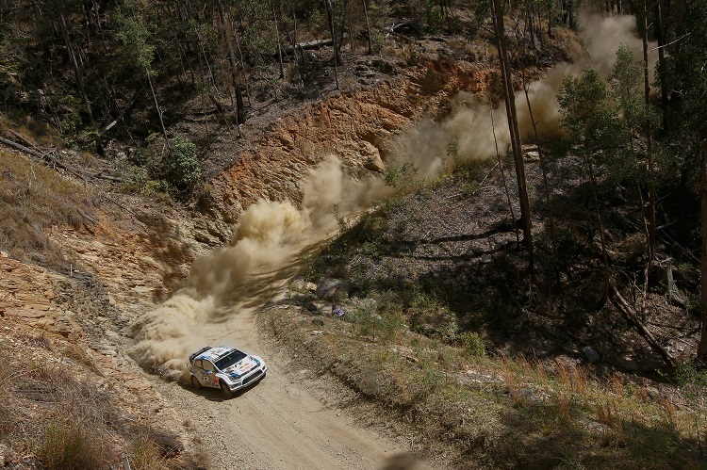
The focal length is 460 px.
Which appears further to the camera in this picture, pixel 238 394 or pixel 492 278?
pixel 492 278

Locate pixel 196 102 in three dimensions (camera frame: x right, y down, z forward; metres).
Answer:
(-11.22, -9.50, 32.91)

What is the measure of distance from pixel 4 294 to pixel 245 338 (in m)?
7.98

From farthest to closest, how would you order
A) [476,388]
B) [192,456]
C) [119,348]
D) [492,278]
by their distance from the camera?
1. [492,278]
2. [119,348]
3. [476,388]
4. [192,456]

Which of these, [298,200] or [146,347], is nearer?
[146,347]

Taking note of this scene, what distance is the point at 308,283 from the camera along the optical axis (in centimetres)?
2164

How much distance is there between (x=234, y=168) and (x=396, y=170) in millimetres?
9878

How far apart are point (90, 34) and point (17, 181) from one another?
74.1 feet

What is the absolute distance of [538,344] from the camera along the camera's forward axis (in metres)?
18.9

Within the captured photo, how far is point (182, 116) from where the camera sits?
105 ft

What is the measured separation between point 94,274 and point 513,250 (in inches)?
754

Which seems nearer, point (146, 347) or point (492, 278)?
point (146, 347)

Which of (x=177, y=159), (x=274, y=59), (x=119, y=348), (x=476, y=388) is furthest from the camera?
(x=274, y=59)

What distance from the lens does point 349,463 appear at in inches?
421

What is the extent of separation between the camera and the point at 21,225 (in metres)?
18.5

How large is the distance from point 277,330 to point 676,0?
1079 inches

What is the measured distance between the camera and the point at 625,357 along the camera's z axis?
18375 mm

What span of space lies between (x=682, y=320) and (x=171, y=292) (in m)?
23.0

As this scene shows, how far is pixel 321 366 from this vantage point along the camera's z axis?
1491 centimetres

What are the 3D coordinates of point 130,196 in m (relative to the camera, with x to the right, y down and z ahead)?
(-12.38, -2.15, 25.58)

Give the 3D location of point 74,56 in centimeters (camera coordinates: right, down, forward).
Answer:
(-1892, -1216, 3127)

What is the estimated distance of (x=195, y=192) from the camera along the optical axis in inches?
1077

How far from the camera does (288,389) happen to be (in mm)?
14352
